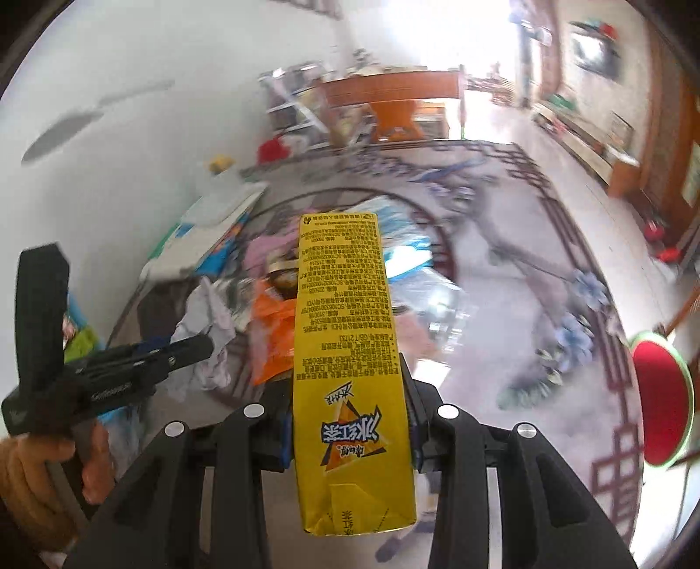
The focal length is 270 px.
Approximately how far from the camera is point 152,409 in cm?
27.8

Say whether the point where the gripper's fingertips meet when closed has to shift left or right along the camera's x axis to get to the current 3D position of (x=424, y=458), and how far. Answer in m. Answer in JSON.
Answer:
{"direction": "right", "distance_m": 0.020}

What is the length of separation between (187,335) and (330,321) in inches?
5.26

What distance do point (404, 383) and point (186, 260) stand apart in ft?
1.534

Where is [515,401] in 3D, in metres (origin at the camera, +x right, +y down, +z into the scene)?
(0.155, 0.100, 0.204)

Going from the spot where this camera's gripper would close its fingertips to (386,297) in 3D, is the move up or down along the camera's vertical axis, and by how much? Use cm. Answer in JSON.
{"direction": "up", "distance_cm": 3.5}

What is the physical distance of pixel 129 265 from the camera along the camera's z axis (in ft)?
1.560

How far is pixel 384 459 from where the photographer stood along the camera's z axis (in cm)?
7.2

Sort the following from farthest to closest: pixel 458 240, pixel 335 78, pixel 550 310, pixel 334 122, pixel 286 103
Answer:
pixel 335 78, pixel 286 103, pixel 334 122, pixel 458 240, pixel 550 310

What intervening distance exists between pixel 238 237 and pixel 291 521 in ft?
1.535

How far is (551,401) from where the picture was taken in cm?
19.1

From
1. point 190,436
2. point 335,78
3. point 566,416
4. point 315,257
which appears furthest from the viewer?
point 335,78

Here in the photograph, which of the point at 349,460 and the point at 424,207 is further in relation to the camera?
the point at 424,207

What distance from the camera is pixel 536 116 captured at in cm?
241.2

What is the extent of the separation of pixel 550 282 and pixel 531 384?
0.461 feet

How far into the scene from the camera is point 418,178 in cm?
47.3

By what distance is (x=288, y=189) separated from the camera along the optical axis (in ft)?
1.830

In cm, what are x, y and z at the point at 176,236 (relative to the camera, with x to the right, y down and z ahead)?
(-41.2, -13.9, 52.8)

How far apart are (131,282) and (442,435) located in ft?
2.260

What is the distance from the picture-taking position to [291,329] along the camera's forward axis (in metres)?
0.254

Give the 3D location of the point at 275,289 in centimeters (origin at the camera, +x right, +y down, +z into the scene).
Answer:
(-8.2, -0.6, 28.8)

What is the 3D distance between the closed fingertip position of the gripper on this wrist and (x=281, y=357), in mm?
149

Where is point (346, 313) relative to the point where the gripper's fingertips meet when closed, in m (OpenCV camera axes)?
(-0.003, -0.030, -0.032)

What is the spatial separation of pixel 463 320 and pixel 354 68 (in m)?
3.348

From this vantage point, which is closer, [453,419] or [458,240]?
[453,419]

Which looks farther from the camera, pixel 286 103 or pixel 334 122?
pixel 286 103

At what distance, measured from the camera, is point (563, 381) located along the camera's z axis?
0.198 meters
